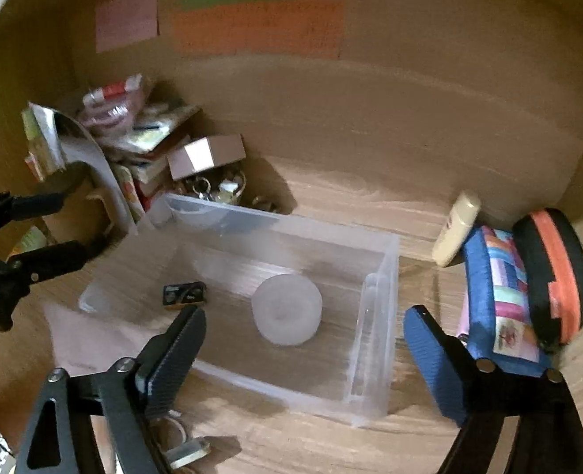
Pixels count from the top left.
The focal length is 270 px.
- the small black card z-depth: 27.0 centimetres
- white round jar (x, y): column 287, row 315
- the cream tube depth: 27.0 centimetres
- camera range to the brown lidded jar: can't see any brown lidded jar
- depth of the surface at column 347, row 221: 37.4 centimetres
